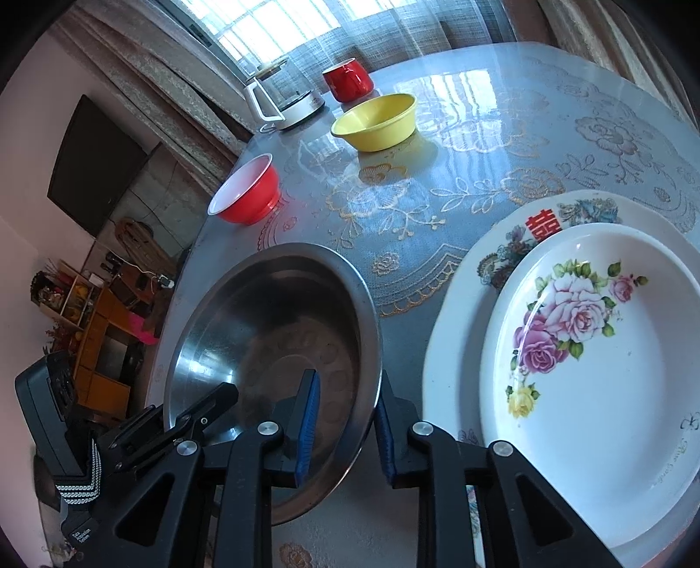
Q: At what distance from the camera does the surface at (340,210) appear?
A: Approx. 24.9 cm
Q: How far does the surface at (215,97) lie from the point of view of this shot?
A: Approx. 65.6 cm
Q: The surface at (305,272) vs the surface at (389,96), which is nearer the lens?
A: The surface at (305,272)
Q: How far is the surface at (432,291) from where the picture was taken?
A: Approx. 16.1 cm
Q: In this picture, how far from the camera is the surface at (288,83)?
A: Approx. 43.3 cm
